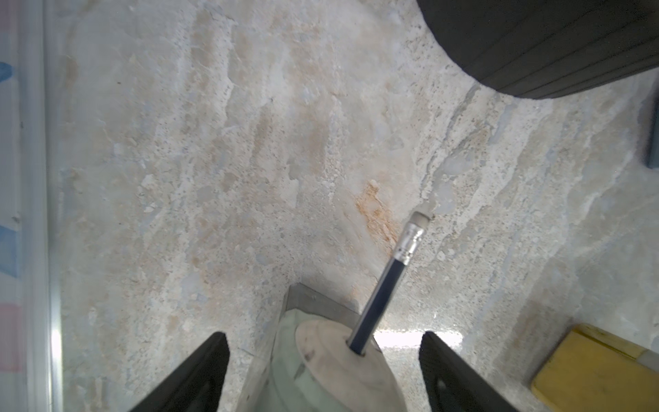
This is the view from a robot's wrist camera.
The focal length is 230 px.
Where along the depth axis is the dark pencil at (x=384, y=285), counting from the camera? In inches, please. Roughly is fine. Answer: The depth is 3 in.
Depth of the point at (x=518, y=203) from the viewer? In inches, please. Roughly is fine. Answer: Close to 6 in.
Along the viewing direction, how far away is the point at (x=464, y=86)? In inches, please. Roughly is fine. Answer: Approximately 6 in.
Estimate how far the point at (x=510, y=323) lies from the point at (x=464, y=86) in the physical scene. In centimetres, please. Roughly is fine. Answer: Looks like 16 cm.
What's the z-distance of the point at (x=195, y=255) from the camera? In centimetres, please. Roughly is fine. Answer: Maybe 15 cm.
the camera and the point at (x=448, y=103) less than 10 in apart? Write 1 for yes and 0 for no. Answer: 1
